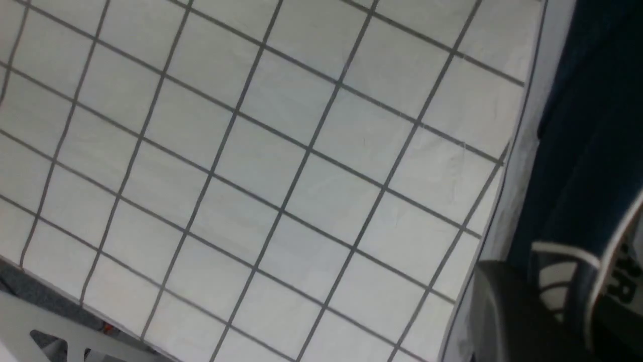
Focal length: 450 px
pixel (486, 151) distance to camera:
24.3 centimetres
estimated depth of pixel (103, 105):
28.4 centimetres
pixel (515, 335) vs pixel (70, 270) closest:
pixel (515, 335)
